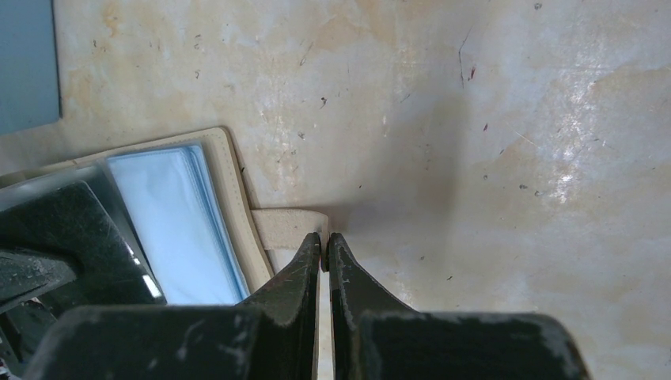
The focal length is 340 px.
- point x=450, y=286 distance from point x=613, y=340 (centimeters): 6.1
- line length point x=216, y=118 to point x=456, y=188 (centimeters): 10.8
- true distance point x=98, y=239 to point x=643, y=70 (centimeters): 24.1
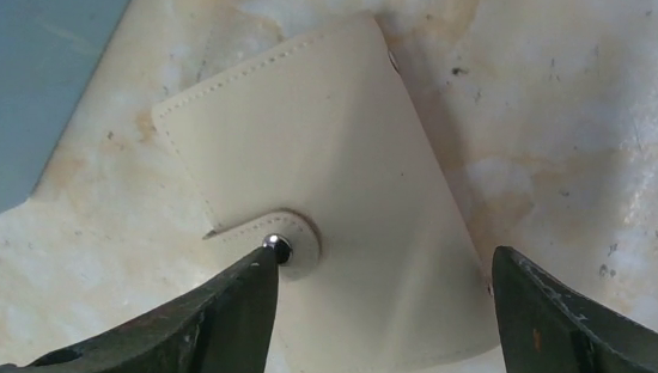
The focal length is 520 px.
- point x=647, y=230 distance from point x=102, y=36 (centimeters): 18.0
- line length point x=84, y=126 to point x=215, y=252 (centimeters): 7.3
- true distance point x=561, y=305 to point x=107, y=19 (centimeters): 15.9
